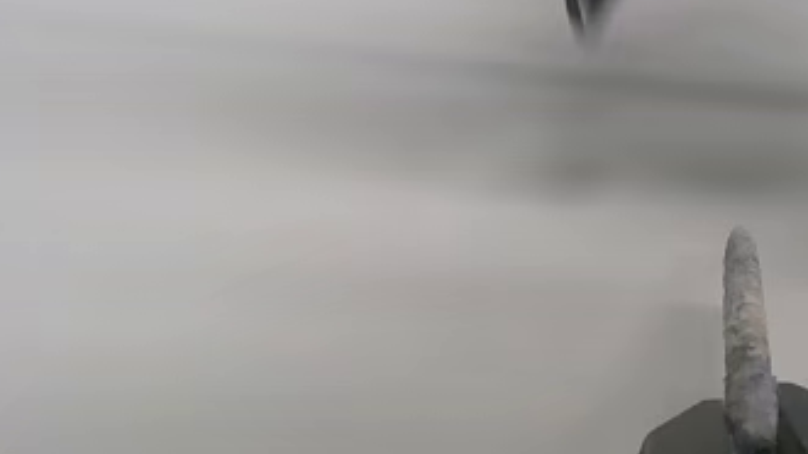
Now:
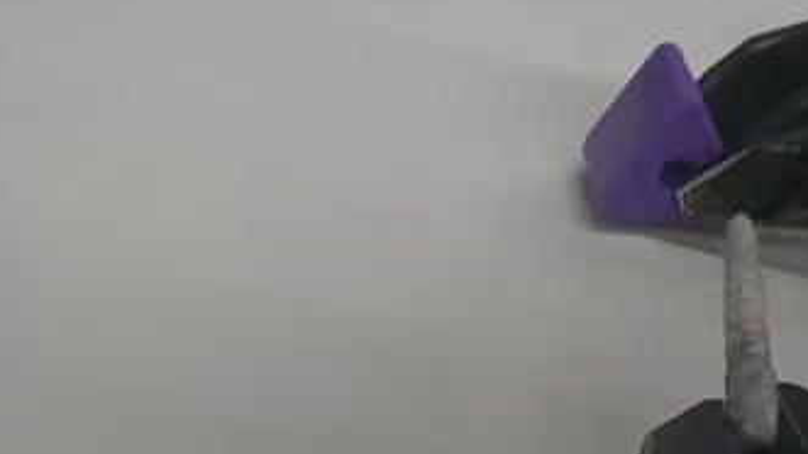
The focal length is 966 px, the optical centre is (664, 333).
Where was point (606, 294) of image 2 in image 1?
[433, 298]
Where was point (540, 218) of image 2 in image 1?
[339, 206]
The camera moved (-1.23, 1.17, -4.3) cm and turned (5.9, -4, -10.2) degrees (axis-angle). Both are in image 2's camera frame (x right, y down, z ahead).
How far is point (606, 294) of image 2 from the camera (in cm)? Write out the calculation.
In image 1: (433, 298)
Lens distortion: small
With the camera's turn undone = (433, 298) rotated by (-5.9, 4, 10.2) degrees = (504, 363)
Parallax in x = 504 − 606 = -102 px
Pixels from centre = 504 − 664 = -160 px
Depth = (focal length × move right − pixels from centre × move ahead) / parallax = (966 × (-1.23) − (-160) × (-4.3)) / (-102) = (-1188.18 − 688) / (-102) = -1876.18 / (-102) = 18.4 cm
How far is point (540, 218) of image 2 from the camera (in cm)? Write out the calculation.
In image 1: (339, 206)
Lens distortion: small
With the camera's turn undone = (339, 206) rotated by (-5.9, 4, 10.2) degrees = (433, 259)
Parallax in x = 433 − 540 = -107 px
Pixels from centre = 433 − 664 = -231 px
Depth = (focal length × move right − pixels from centre × move ahead) / parallax = (966 × (-1.23) − (-231) × (-4.3)) / (-107) = (-1188.18 − 993.3) / (-107) = -2181.48 / (-107) = 20.4 cm
